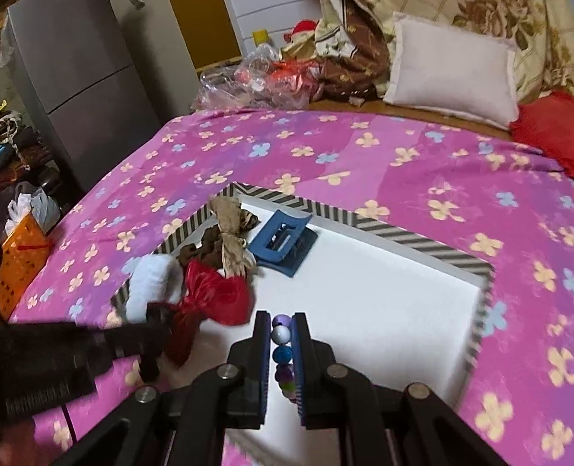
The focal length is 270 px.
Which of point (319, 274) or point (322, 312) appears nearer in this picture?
point (322, 312)

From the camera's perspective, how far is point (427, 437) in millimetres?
44

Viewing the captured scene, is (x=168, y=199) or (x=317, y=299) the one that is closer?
(x=317, y=299)

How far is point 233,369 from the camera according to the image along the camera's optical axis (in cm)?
7.4

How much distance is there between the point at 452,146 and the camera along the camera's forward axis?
379 millimetres

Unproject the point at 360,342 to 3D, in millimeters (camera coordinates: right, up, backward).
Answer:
(62, -90, -201)

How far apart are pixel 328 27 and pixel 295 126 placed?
50.4 cm

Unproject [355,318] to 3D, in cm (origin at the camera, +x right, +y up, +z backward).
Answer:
(6.1, -7.4, -21.7)

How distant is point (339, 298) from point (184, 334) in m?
0.149

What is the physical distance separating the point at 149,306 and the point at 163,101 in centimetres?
174.3

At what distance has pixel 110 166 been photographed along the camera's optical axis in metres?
1.111

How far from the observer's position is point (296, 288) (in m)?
0.253

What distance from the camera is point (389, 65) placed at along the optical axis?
64.6 centimetres

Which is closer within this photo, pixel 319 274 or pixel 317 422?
pixel 317 422

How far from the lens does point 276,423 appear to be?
6.52 inches

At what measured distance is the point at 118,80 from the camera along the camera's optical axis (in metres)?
0.972

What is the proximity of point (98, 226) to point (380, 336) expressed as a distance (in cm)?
54.8

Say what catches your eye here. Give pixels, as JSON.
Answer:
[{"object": "bead bracelet", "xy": [282, 345]}]
